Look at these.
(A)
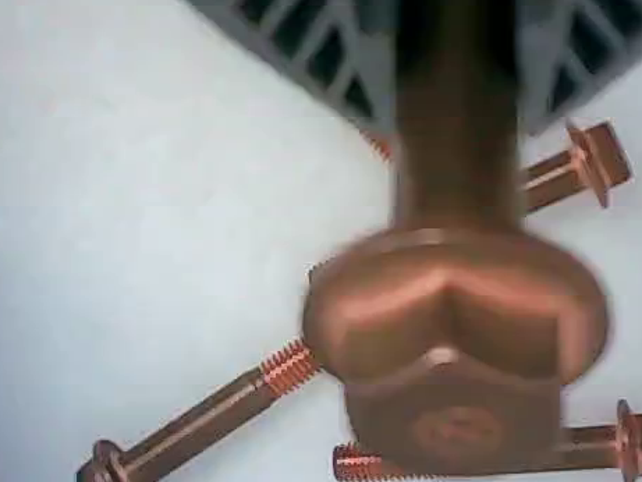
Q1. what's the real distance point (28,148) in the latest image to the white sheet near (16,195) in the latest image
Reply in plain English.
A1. Going straight from point (28,148) in the latest image to the white sheet near (16,195) in the latest image covers 2.6 centimeters.

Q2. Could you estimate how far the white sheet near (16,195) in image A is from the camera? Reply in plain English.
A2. The distance between the lens and the white sheet near (16,195) in image A is 32.0 centimeters.

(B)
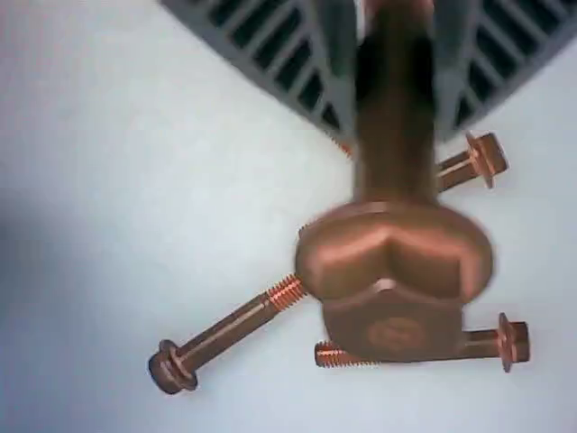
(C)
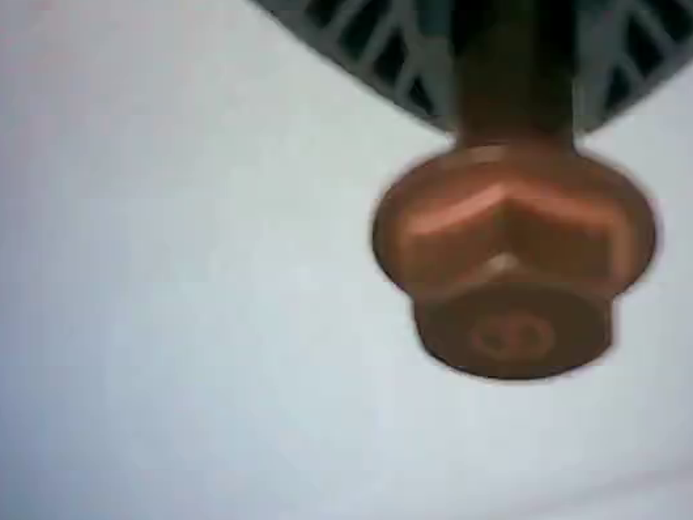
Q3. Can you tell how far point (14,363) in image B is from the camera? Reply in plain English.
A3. The distance between the lens and point (14,363) in image B is 30.5 centimeters.

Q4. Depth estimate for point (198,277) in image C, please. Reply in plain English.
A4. The picture puts point (198,277) in image C at a depth of 29.1 centimeters.

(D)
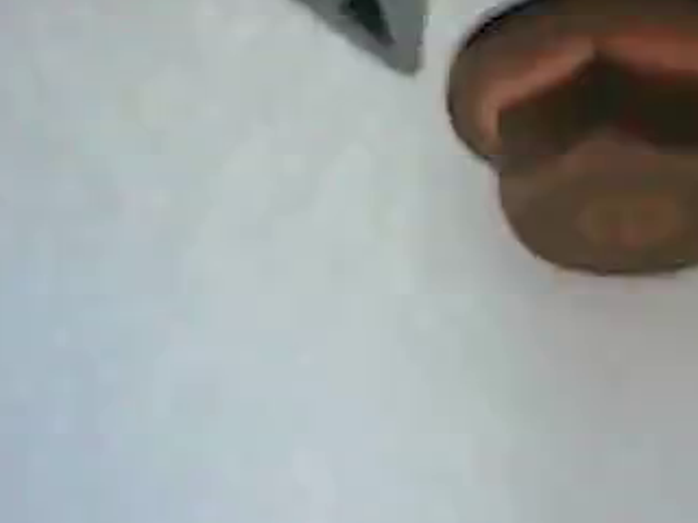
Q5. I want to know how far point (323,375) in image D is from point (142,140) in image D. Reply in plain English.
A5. Between point (323,375) in image D and point (142,140) in image D, the distance is 4.7 centimeters.

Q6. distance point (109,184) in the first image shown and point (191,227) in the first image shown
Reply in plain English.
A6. Taking depth into account, point (109,184) in the first image shown and point (191,227) in the first image shown are 4.9 centimeters apart.

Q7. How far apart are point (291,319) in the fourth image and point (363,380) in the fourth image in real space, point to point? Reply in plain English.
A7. The Euclidean distance from point (291,319) in the fourth image to point (363,380) in the fourth image measures 1.6 centimeters.

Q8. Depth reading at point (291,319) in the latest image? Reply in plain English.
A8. The picture puts point (291,319) in the latest image at a depth of 16.1 centimeters.

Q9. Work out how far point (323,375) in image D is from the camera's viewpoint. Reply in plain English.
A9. Seen from the camera, point (323,375) in image D lies at a depth of 16.4 centimeters.

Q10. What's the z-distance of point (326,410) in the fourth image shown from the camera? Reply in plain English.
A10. The camera's distance to point (326,410) in the fourth image shown comes out to 16.7 centimeters.

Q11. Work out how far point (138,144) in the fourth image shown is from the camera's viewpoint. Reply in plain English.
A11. The depth at point (138,144) in the fourth image shown is 15.3 centimeters.

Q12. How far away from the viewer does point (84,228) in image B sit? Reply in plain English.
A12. Point (84,228) in image B appears at a camera distance of 32.1 centimeters.

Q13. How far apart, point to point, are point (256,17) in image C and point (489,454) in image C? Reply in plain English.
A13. The real-world distance between point (256,17) in image C and point (489,454) in image C is approximately 23.0 centimeters.

